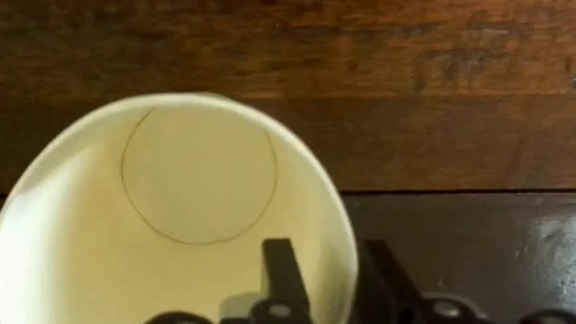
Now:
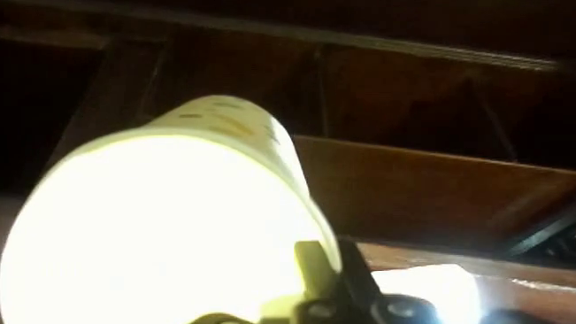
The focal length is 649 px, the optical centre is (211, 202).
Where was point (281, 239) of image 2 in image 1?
moved
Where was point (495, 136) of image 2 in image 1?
out of view
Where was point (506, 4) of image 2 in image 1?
out of view
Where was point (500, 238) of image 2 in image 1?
out of view
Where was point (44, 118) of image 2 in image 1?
out of view
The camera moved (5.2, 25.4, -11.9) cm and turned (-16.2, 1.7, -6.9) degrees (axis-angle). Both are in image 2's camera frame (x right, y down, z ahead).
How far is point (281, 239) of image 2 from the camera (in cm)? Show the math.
Same point in image 1: it moved, so can't triangulate
Estimated depth ≈ 16.9 cm
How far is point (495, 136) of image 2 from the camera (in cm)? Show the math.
Same point in image 1: out of view, so can't triangulate
Estimated depth ≈ 44.4 cm
